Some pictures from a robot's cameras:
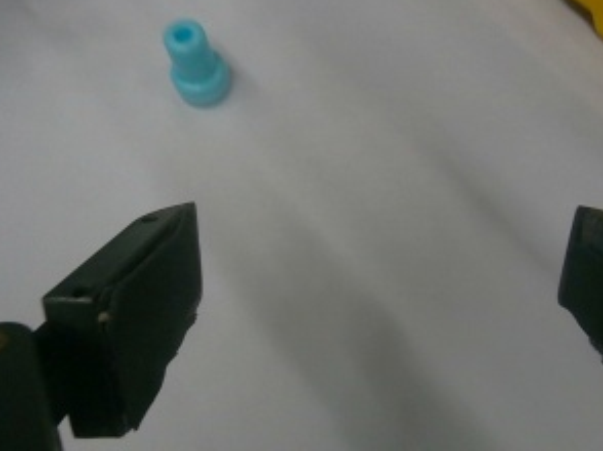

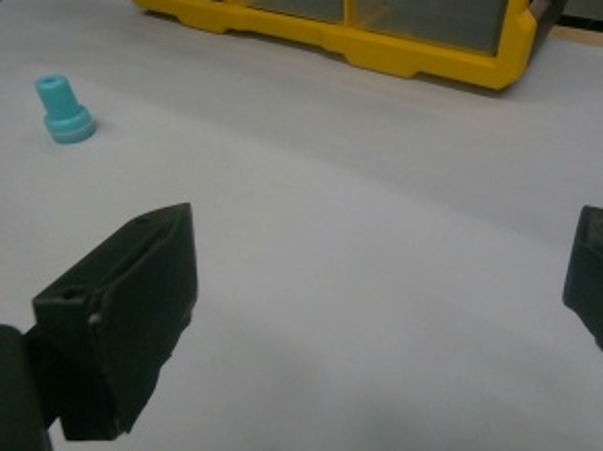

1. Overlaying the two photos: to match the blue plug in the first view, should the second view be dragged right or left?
Right.
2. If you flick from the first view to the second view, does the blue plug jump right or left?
Left.
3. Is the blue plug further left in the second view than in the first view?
Yes.
